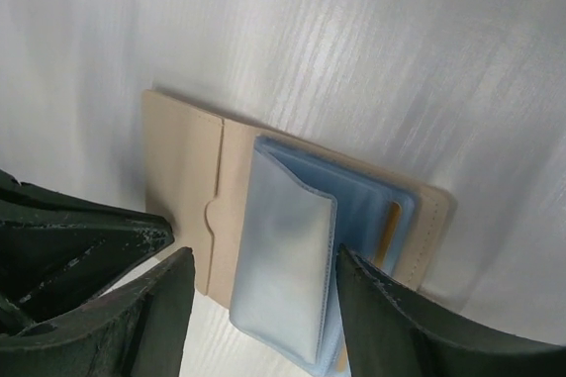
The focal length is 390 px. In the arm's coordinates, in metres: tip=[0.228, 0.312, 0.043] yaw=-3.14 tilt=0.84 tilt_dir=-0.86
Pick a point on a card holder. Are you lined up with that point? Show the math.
Card holder: pixel (310, 205)
Spot straight below the gripper: (293, 241)
Error right in the image ≈ 0.008 m
Error up in the image ≈ 0.017 m
Image right, in the arm's axes = (cos(yaw), sin(yaw)) = (cos(-3.14), sin(-3.14)) = (-1.000, -0.002)
Image up, in the arm's axes = (-sin(yaw), cos(yaw)) = (0.002, -1.000)
Move = error right × image right + error up × image up = 0.008 × (-1.000, -0.002) + 0.017 × (0.002, -1.000) = (-0.008, -0.017) m
New position = tip + move = (0.228, 0.312) + (-0.008, -0.017) = (0.220, 0.295) m
Length of the move = √((-0.008)² + (-0.017)²) = 0.019 m
Lined up (within 0.02 m)? 0.019 < 0.02, so yes
